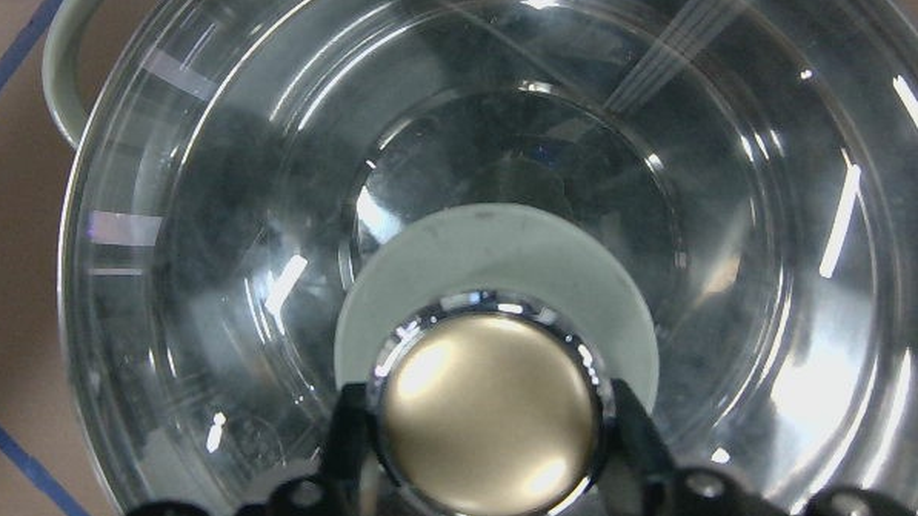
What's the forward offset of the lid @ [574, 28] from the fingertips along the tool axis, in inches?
3.4

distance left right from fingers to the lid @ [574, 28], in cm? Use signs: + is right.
+3.6

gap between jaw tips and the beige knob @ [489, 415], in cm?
2.6

